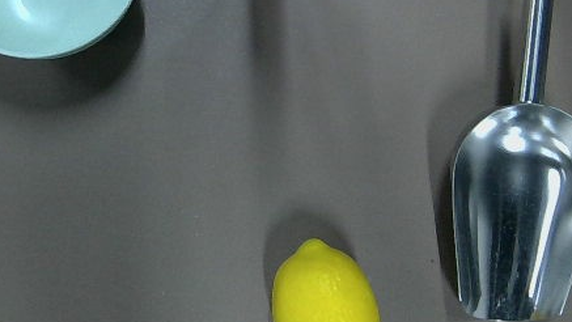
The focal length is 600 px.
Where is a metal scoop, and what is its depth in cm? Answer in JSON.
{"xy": [526, 172], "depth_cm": 39.9}
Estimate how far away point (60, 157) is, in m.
0.419
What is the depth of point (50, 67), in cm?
43.1
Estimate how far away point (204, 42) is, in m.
0.440
